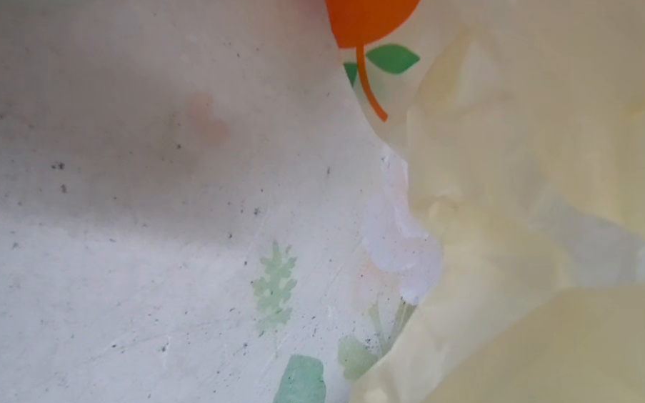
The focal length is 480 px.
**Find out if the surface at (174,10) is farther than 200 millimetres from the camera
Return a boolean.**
False

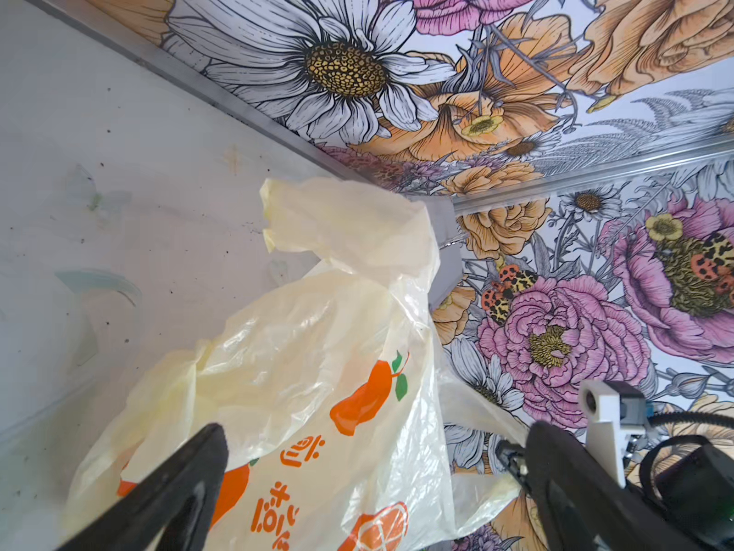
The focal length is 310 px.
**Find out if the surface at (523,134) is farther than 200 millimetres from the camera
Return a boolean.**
True

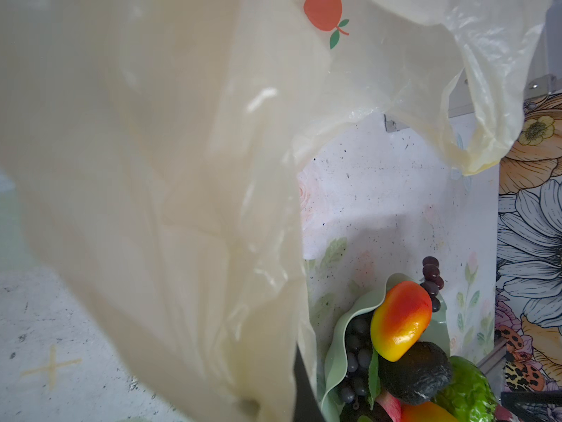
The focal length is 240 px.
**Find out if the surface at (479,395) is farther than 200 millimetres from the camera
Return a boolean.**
True

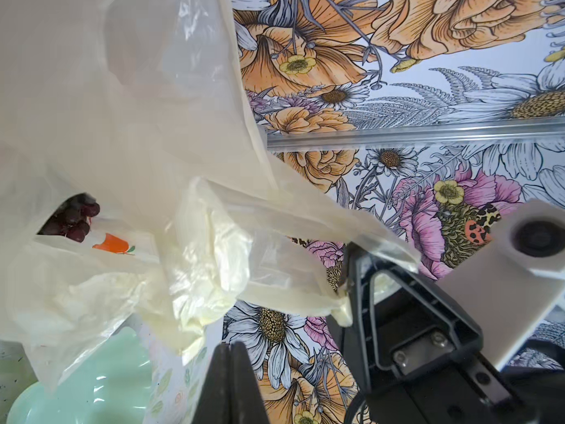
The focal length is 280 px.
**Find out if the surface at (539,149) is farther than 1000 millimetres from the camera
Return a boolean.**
False

